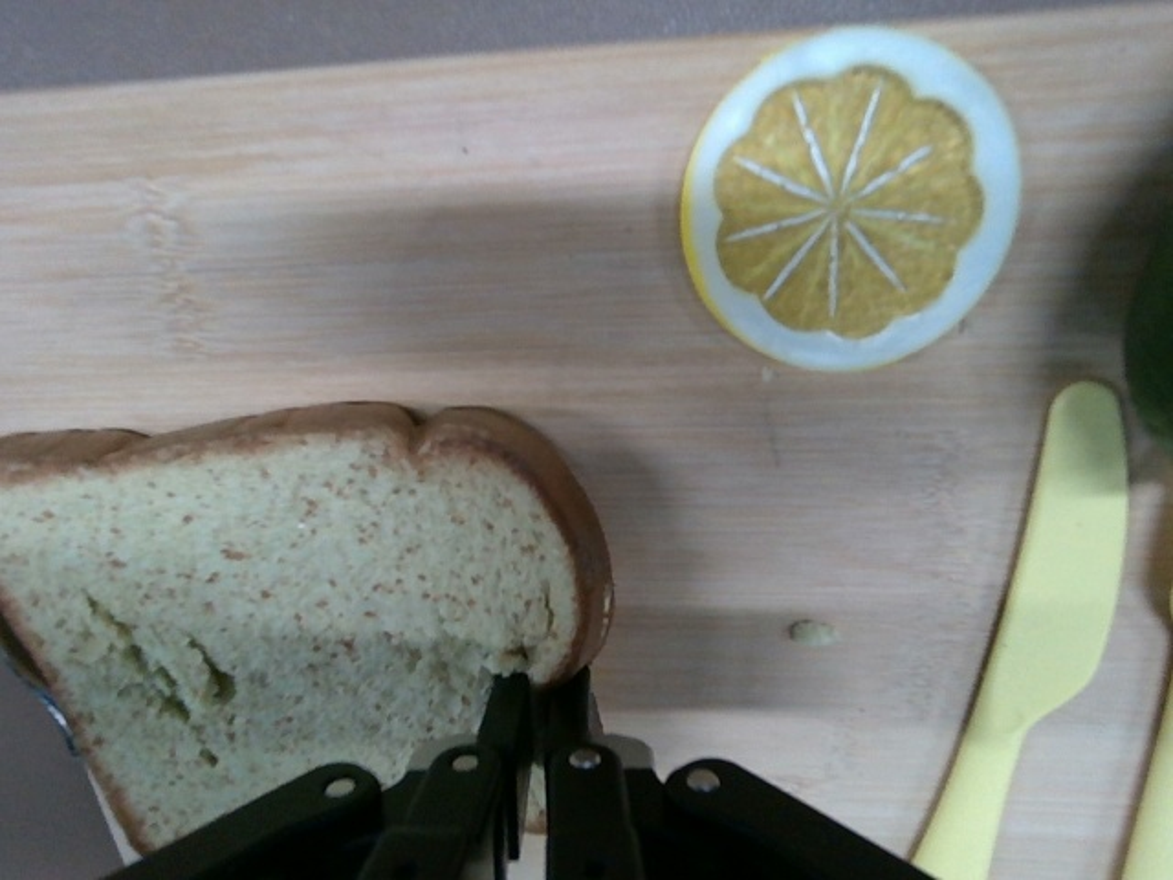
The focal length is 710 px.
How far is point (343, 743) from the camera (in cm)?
16.2
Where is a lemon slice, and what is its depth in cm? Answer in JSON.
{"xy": [851, 195], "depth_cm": 12.6}
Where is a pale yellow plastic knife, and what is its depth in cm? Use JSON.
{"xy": [1034, 624], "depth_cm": 15.2}
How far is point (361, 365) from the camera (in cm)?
15.0
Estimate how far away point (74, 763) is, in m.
0.213
